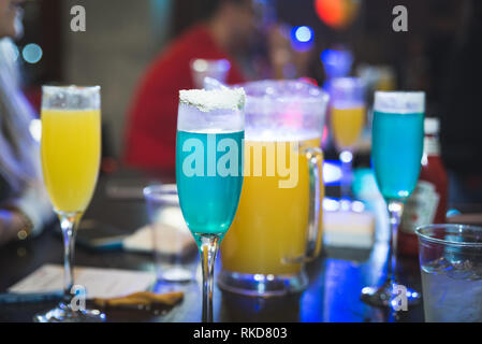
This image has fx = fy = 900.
Judging by the image, how wide do you think the blue drink glass seen at (208, 170) is, in cm?

Looks like 5.7 cm.

How wide does the champagne flute seen at (71, 178) measure, in cm?

The champagne flute seen at (71, 178): about 5.4 cm.

Tell which of the mug handle and the champagne flute seen at (71, 178) is physically bigger.

The champagne flute is bigger in reality.

From end to end, how long is the blue drink glass seen at (208, 170), in cm?

Maybe 20.2 cm.

Which lies at the greater depth: the blue drink glass seen at (208, 170) or the champagne flute seen at (71, 178)?

Looks like the champagne flute.

